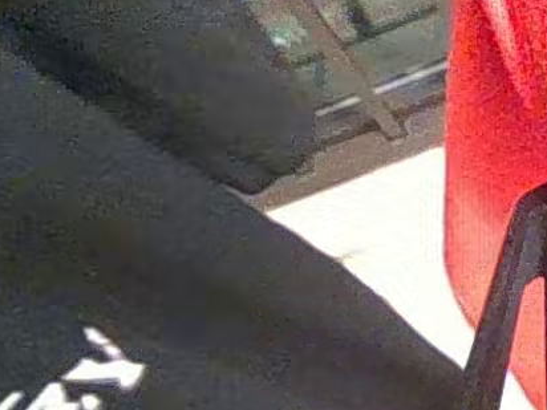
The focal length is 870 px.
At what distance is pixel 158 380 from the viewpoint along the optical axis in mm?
370

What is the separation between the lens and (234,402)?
393mm

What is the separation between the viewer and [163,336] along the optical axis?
385mm

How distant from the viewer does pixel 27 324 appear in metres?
0.338

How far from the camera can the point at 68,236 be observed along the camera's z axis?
0.356 meters

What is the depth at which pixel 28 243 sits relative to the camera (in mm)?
344

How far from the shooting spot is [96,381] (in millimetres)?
350

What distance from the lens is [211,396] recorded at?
385mm
